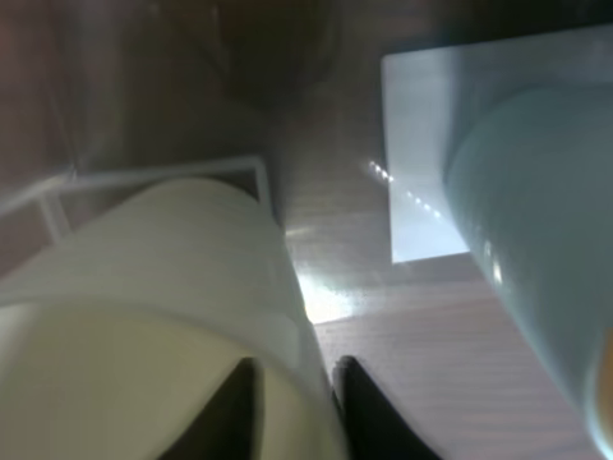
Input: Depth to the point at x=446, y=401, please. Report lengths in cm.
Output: 19
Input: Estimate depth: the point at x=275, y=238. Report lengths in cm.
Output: 15
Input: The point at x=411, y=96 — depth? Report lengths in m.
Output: 0.13
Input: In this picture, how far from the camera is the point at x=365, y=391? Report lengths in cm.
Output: 8
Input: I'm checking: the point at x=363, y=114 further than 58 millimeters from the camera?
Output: yes
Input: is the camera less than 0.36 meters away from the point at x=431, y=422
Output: yes
